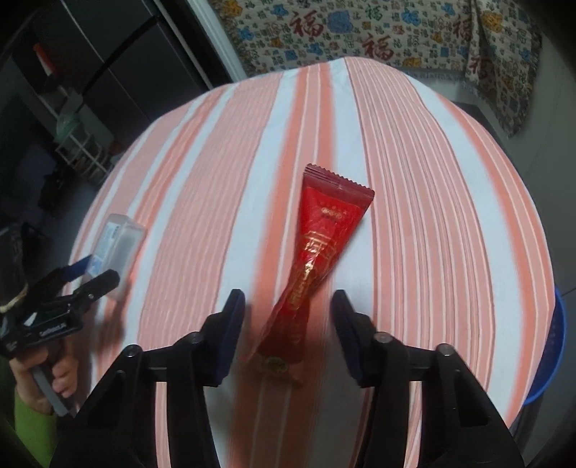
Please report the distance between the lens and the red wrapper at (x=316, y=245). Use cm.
I'd say 11.7 cm.
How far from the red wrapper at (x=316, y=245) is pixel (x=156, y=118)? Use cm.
Estimated: 120.1 cm.
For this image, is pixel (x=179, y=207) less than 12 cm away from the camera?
no
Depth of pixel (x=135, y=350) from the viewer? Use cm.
6.5 cm, roughly.
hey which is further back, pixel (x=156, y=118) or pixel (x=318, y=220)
My answer is pixel (x=156, y=118).
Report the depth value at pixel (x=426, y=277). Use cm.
Depth: 11.4 cm.
